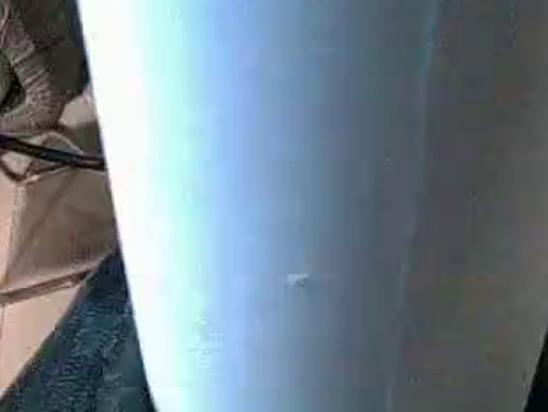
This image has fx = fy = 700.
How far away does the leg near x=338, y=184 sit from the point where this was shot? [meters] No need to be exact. I'd estimate 0.05 m.
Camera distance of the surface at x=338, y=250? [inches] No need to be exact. 2 in.
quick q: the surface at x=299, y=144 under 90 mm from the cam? yes
